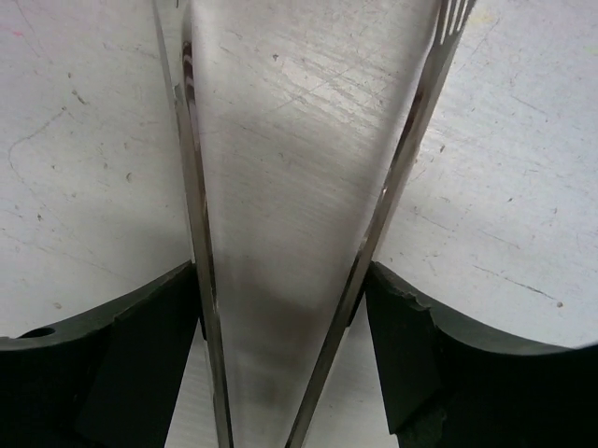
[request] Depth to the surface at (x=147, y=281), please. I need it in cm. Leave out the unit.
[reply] 15.2
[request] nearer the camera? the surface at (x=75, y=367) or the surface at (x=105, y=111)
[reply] surface at (x=75, y=367)
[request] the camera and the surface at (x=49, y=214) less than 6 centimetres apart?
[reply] Nope.
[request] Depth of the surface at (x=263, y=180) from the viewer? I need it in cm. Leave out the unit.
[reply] 14.2
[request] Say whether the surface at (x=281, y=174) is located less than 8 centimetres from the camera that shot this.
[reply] Nope.
